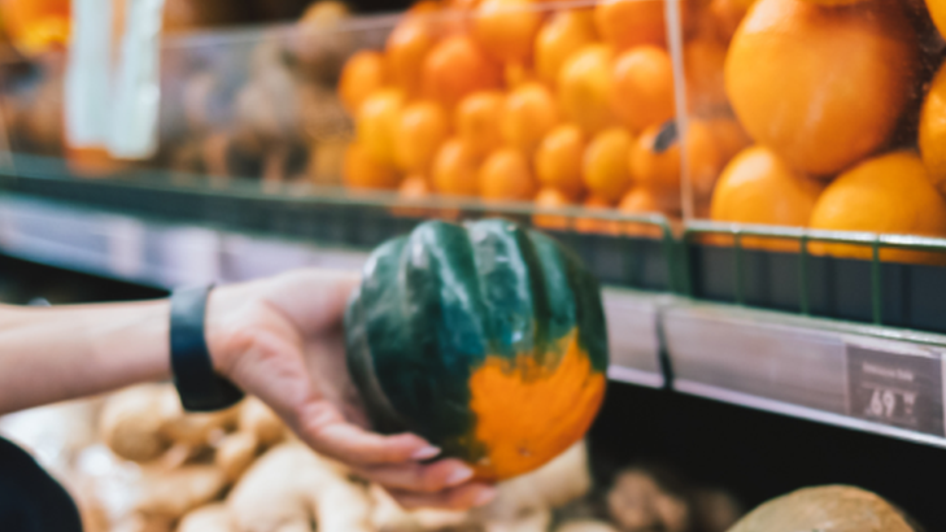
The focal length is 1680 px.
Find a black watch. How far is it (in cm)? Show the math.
Location: (195, 354)
Opposite edges: (182, 288), (209, 411)
Apparent span = sqrt((209 - 182)^2 + (411 - 288)^2) = 126 px
Actual span ≈ 6.1 cm
Distance from the camera = focal length * actual span / apparent span = 1680 * 6.1 / 126 = 81.3 cm
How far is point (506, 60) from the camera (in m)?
0.952
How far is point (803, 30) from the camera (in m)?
0.669
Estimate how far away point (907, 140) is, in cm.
65.2
